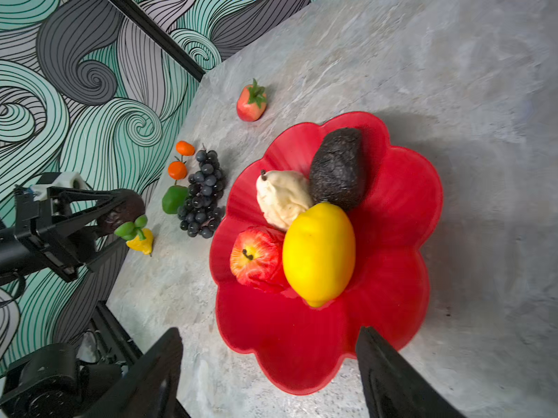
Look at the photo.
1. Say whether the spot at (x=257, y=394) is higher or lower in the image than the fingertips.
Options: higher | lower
lower
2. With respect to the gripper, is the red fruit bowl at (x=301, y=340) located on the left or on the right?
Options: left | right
right
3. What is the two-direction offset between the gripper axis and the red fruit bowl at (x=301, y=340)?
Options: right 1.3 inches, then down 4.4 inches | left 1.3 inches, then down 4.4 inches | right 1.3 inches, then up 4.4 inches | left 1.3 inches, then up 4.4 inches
right 1.3 inches, then down 4.4 inches
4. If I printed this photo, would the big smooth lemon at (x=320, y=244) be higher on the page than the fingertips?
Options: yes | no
yes
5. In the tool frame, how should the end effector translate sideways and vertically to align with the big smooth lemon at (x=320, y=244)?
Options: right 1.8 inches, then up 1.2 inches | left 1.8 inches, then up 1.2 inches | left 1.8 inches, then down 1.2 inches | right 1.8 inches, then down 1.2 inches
right 1.8 inches, then down 1.2 inches
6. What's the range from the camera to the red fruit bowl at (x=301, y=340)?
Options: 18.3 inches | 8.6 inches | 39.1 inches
8.6 inches
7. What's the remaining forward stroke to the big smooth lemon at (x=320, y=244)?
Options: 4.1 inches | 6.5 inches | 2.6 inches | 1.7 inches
4.1 inches
